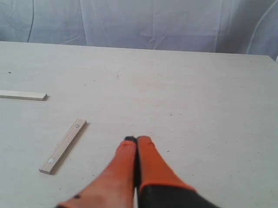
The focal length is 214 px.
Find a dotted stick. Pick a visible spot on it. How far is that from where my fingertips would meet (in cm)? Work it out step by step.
Where the fingertips would meet: at (137, 151), depth ≈ 12.0 cm
Dotted stick: at (63, 146), depth ≈ 34.2 cm
Ahead = object depth - fingertip depth = 34.2 - 12.0 = 22.2 cm
Right of the fingertips ≈ -11.8 cm
Down from the fingertips ≈ 5.0 cm
Total distance = √(ahead² + right² + down²) = √(22.2² + (-11.8)² + 5.0²) = 25.6 cm
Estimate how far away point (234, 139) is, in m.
0.369
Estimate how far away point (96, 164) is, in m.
0.317
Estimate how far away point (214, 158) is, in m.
0.334
